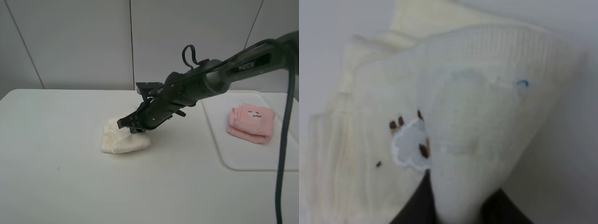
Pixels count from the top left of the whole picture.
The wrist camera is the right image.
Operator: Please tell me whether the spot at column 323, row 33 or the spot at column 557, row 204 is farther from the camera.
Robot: The spot at column 323, row 33 lies farther out.
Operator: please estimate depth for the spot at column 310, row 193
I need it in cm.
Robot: Depth: 18.4 centimeters.
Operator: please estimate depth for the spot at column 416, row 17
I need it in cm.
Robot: Estimated at 18.1 centimeters.
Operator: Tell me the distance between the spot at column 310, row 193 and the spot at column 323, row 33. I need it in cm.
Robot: Around 10.7 centimeters, point to point.
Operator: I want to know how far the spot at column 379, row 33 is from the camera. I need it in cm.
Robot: Somewhere near 18.6 centimeters.
